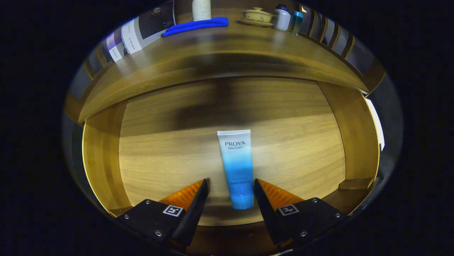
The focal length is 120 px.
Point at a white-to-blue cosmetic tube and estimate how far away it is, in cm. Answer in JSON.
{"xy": [237, 167], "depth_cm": 13.9}
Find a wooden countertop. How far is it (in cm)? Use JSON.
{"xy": [227, 46], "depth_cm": 8.0}
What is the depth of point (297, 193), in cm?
14.3
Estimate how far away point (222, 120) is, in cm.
17.5
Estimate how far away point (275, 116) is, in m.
0.18
